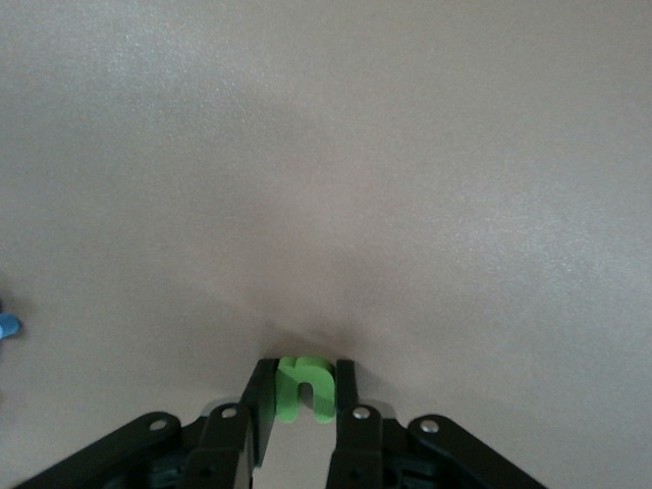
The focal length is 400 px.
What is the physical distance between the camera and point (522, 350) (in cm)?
15.3

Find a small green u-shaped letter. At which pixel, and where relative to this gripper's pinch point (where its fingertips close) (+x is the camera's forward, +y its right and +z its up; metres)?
(288, 388), offset (-0.014, -0.005, 0.009)

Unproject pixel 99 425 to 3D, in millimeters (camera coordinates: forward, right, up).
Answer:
(161, -95, -73)

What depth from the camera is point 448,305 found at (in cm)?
15.1

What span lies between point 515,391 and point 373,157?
108 mm

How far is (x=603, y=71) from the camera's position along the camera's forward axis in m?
0.137

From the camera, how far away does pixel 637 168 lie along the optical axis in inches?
5.59

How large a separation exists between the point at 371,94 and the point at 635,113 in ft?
0.309

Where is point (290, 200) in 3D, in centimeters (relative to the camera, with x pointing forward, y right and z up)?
(14.6, -1.4, 1.8)

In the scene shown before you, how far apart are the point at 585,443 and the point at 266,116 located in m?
0.179

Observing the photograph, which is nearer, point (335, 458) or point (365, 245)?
point (335, 458)

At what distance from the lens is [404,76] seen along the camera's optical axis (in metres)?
0.139

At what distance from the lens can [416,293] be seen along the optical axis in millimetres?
150

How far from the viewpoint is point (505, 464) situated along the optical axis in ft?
0.310

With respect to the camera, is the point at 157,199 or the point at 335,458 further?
the point at 157,199

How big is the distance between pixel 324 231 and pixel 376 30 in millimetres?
73

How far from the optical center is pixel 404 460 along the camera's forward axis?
0.106 meters
